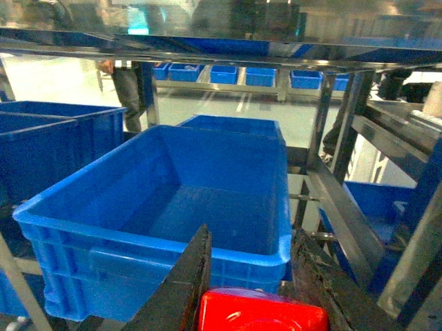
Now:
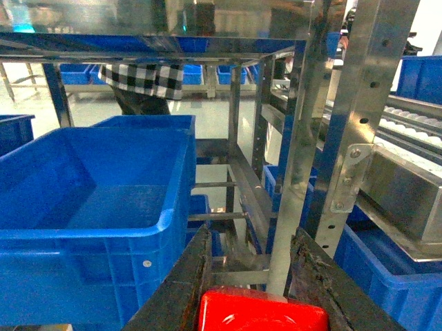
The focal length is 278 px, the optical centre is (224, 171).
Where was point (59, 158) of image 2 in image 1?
[152, 155]
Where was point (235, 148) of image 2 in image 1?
[315, 160]
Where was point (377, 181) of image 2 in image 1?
out of view
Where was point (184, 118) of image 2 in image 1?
[266, 124]
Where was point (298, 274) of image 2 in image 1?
on the gripper
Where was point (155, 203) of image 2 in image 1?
[239, 211]
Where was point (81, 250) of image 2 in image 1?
hidden
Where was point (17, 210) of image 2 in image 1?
[117, 203]
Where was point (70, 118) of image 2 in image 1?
[157, 113]
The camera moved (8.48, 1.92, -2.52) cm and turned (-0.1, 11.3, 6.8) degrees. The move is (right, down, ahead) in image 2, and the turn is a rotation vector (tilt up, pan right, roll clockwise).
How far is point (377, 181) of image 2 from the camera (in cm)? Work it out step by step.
In image 1: out of view, so can't triangulate
Depth by eye ≈ 40.1 cm
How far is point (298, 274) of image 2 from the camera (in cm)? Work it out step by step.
In image 1: it moves with the camera, so can't triangulate
Depth by eye ≈ 8.8 cm
